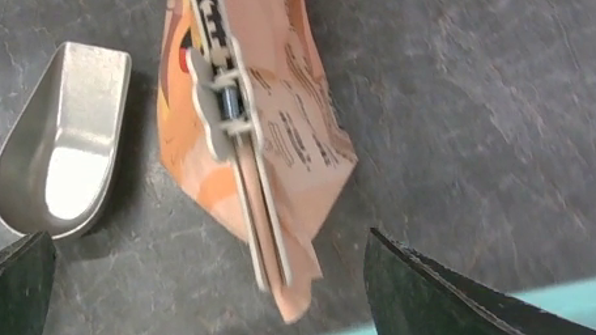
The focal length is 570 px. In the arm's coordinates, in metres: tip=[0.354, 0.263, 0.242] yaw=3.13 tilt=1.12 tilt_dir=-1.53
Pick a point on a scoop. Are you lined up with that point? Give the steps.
Scoop: at (52, 170)
Going straight down, the gripper lands at: (249, 286)
Offset right in the picture ≈ -0.138 m
Offset up in the picture ≈ 0.083 m
Picture right, in the arm's axes = (cos(yaw), sin(yaw)) = (cos(3.13), sin(3.13)) = (-1.000, 0.012)
Picture up, in the arm's axes = (-sin(yaw), cos(yaw)) = (-0.012, -1.000)
Move = offset right · picture right + offset up · picture up = -0.138 · (-1.000, 0.012) + 0.083 · (-0.012, -1.000) = (0.137, -0.085) m
New position = tip + move = (0.354, 0.263) + (0.137, -0.085) = (0.491, 0.178) m
Length of the move = √(0.137² + (-0.085)²) = 0.161 m
Lined up (within 0.02 m)? 0.161 ≥ 0.02, so no
